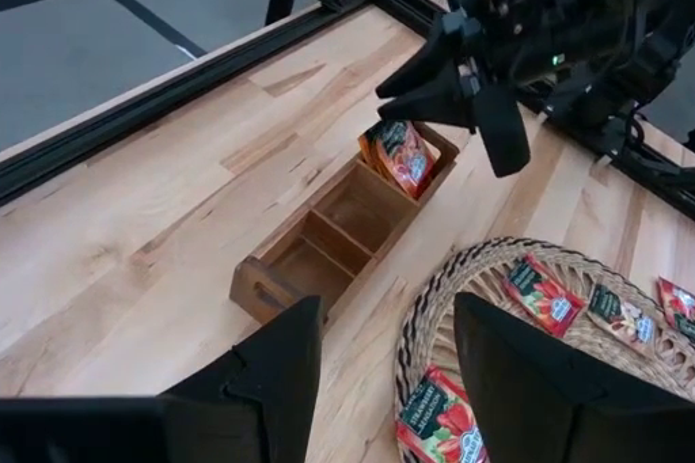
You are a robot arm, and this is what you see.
Laterally, the red-orange sachet lies away from the gripper tips by three centimetres right.
Ignoring sideways offset, the red-orange sachet is ahead of the fingertips along the tool axis by thirty-one centimetres.
